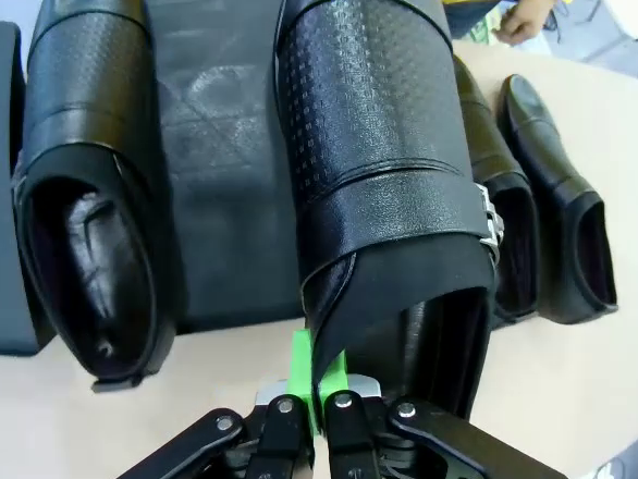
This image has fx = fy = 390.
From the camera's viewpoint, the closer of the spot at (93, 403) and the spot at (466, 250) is the spot at (466, 250).
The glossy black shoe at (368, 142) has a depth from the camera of 0.116 m.
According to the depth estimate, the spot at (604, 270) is 0.320 m from the camera.
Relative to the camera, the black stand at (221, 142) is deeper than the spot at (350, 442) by 0.160 m.
